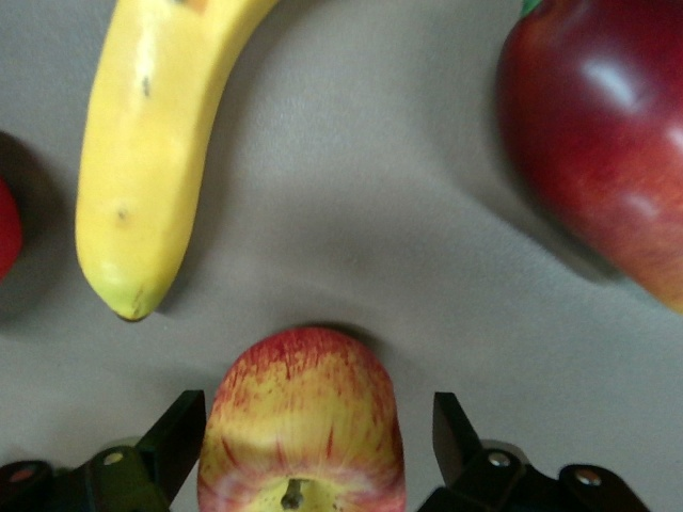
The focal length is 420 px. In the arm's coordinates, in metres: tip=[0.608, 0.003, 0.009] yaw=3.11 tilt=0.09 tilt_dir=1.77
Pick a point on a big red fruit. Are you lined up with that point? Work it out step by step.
Big red fruit: at (597, 140)
Where the gripper would land: (319, 416)
Offset right in the picture ~ 0.078 m
Offset up in the picture ~ 0.101 m
Picture right, in the arm's axes = (cos(yaw), sin(yaw)) = (cos(3.11), sin(3.11)) = (-1.000, 0.032)
Picture up, in the arm's axes = (-sin(yaw), cos(yaw)) = (-0.032, -1.000)
Move = offset right * picture right + offset up * picture up = 0.078 * (-1.000, 0.032) + 0.101 * (-0.032, -1.000) = (-0.081, -0.099) m
Target = tip + move = (0.608, 0.003) + (-0.081, -0.099) = (0.527, -0.096) m
Distance to move = sqrt((-0.081)**2 + (-0.099)**2) = 0.128 m
Lined up (within 0.02 m)? 0.128 >= 0.02, so no
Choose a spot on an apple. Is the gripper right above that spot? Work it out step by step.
Apple: at (304, 428)
Where the gripper would land: (319, 416)
Offset right in the picture ~ -0.001 m
Offset up in the picture ~ 0.026 m, ignoring height (the point only appears below the landing spot because of the viewpoint)
Picture right, in the arm's axes = (cos(yaw), sin(yaw)) = (cos(3.11), sin(3.11)) = (-1.000, 0.032)
Picture up, in the arm's axes = (-sin(yaw), cos(yaw)) = (-0.032, -1.000)
Move = offset right * picture right + offset up * picture up = -0.001 * (-1.000, 0.032) + 0.026 * (-0.032, -1.000) = (0.000, -0.026) m
Target = tip + move = (0.608, 0.003) + (0.000, -0.026) = (0.608, -0.023) m
Distance to move = sqrt(0.000**2 + (-0.026)**2) = 0.026 m
Lined up (within 0.02 m)? 0.026 >= 0.02, so no
